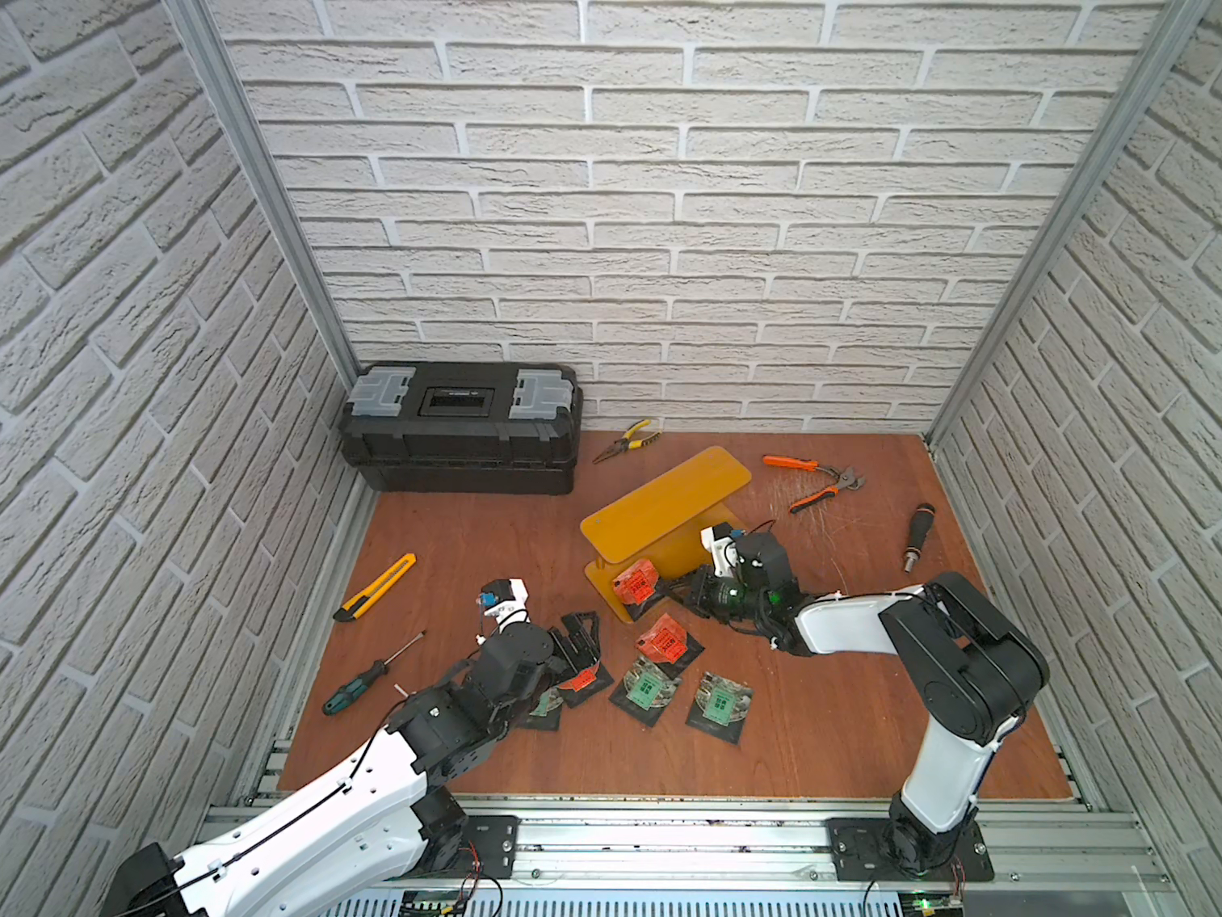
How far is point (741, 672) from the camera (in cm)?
91.1
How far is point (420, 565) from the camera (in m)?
1.027
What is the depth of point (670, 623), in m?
0.958
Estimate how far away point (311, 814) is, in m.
0.478
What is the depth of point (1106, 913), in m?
0.725
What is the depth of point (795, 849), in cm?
77.0
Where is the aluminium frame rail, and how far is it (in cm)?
(560, 851), 76.8 cm
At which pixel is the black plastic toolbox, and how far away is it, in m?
(503, 429), 0.998 m
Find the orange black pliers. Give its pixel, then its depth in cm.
(846, 480), 114.5 cm
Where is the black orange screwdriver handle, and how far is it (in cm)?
(924, 515), 108.0 cm
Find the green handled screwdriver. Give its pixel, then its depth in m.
(350, 692), 0.862 m
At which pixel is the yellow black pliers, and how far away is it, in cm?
(612, 450), 119.8 cm
